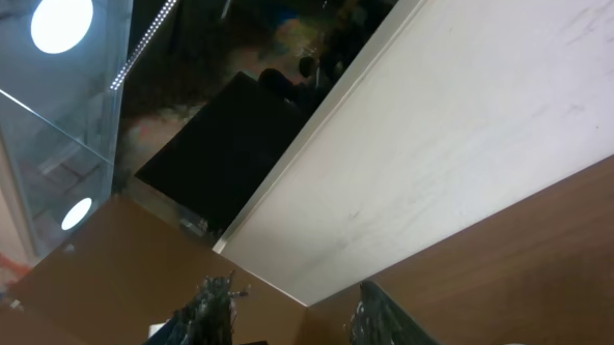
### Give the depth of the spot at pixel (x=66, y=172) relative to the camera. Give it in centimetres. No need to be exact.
About 252cm from the camera.

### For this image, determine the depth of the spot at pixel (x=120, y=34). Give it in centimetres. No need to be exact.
The depth is 238cm.

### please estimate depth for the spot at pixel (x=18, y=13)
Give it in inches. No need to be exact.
Depth: 61in.

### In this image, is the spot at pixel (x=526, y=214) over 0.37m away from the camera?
Yes

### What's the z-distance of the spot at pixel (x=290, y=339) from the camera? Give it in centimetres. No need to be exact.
Around 109cm.

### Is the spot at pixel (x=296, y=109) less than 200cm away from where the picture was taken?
Yes

